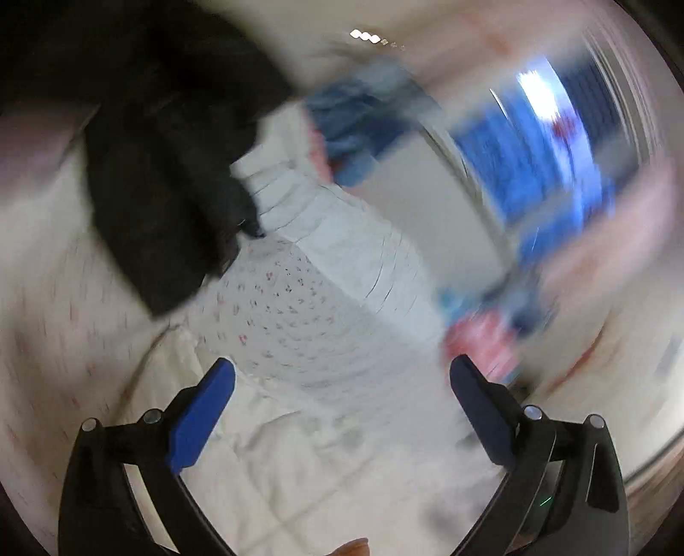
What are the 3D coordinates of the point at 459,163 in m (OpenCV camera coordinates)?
(0.504, -0.525, 0.964)

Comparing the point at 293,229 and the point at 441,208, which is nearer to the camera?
the point at 293,229

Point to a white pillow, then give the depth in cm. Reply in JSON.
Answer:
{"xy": [342, 239], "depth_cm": 76.7}

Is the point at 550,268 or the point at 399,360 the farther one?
the point at 550,268

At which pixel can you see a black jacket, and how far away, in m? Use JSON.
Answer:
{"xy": [163, 179], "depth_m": 0.264}

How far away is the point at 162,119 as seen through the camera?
0.781 ft

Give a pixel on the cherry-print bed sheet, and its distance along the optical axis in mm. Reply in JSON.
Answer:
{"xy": [281, 300], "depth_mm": 482}

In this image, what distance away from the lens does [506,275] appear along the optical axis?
1.24 meters

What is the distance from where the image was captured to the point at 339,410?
0.39 meters

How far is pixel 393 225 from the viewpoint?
3.604 feet

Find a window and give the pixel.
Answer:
(538, 141)

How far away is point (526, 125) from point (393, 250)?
104.3cm

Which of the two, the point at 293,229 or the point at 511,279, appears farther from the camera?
the point at 511,279

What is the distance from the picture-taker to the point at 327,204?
77.2 centimetres

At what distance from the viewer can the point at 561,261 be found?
103.5cm

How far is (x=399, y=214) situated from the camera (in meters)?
1.09

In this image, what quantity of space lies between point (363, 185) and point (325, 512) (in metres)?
1.06

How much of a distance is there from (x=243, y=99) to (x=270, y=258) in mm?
315

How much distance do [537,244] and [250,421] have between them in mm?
1610

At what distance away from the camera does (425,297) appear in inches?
37.49

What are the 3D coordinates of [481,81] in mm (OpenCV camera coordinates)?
(502, -739, 634)

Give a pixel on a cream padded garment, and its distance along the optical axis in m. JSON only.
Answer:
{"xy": [299, 462], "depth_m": 0.269}
